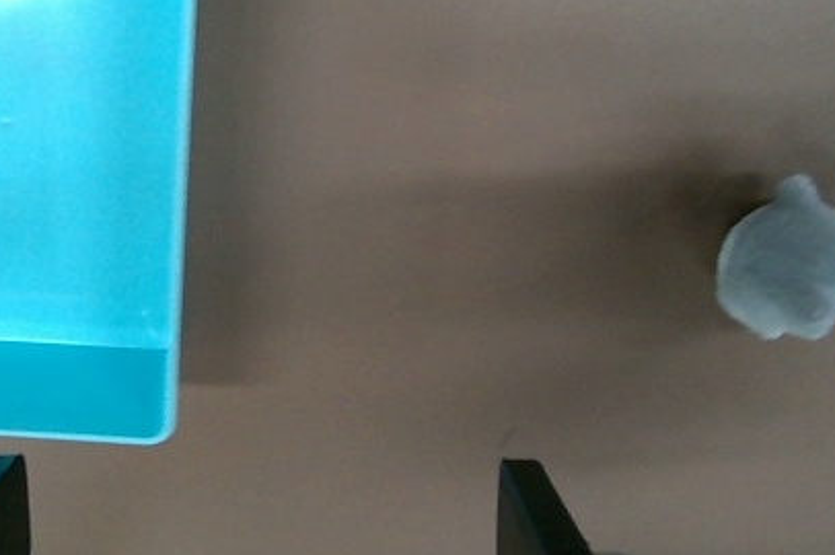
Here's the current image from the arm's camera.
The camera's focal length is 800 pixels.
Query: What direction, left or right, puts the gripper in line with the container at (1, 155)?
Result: Left
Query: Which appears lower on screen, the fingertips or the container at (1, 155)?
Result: The fingertips
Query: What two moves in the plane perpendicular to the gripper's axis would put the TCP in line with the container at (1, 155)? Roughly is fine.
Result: Left by 19 cm / up by 6 cm
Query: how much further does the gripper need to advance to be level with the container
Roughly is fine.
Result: 35 cm
